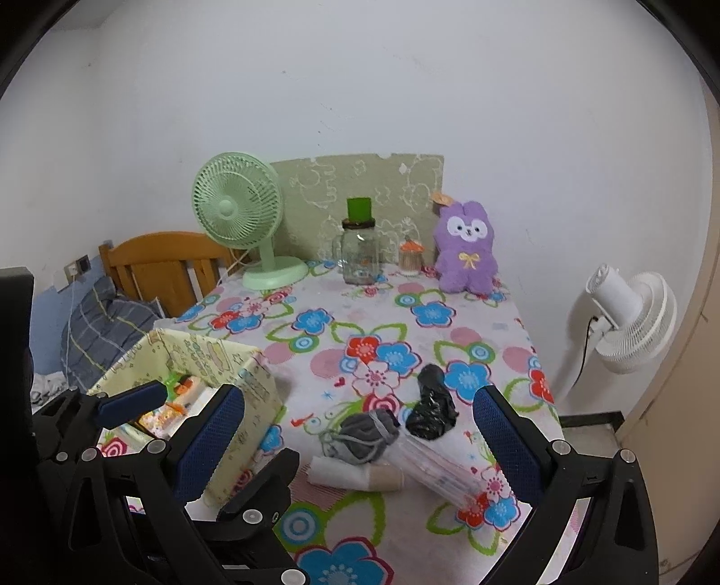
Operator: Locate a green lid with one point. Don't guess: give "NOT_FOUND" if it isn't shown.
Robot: column 359, row 209
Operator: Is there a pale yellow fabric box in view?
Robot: Yes
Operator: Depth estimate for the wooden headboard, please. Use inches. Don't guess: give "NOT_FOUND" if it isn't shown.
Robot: 34.3 inches
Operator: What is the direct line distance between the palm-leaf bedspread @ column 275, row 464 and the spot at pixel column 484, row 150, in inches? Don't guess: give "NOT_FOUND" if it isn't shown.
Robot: NOT_FOUND
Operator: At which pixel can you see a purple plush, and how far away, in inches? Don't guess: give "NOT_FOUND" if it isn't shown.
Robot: column 466, row 254, 21.2 inches
